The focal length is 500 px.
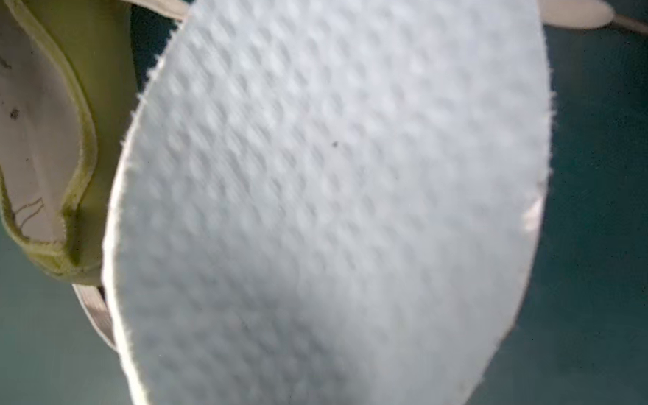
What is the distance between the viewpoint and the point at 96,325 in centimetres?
26.5

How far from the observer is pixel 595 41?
0.750 feet

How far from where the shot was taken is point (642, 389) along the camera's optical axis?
0.203m

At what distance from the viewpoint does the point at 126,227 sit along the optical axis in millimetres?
71

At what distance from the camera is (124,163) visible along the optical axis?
0.072m

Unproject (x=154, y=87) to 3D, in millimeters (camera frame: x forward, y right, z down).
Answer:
(74, -26, -16)

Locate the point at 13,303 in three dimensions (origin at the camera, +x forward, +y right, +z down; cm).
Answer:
(28.5, -19.6, 5.9)

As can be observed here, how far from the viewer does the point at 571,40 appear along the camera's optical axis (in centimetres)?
23.1

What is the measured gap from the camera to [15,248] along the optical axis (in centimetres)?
29.0

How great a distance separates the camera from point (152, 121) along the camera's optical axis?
0.073 m

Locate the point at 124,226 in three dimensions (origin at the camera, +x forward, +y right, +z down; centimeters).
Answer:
(7.1, -3.0, 0.3)

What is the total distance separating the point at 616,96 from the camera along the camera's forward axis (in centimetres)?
22.3
